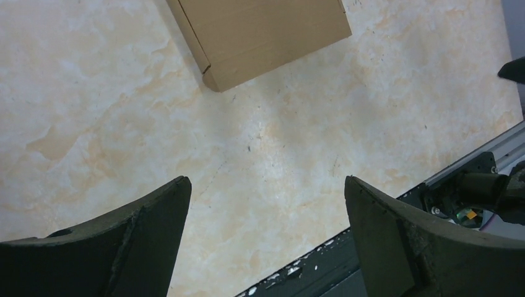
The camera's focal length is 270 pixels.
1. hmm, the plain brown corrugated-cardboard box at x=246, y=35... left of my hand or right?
Easy: left.
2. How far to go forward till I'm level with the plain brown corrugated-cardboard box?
204mm or so.
